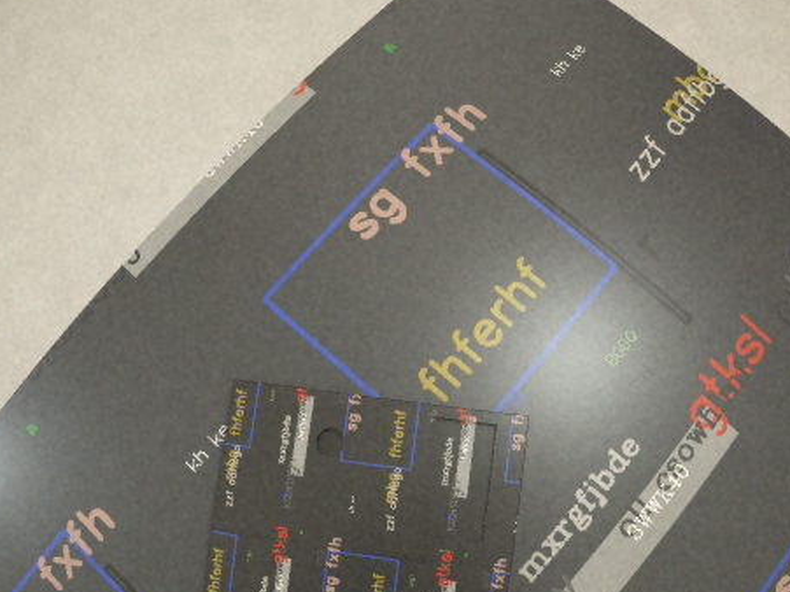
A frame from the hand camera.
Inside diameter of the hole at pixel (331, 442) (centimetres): 1.6
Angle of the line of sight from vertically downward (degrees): 17
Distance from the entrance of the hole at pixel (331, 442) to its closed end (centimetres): 0.6
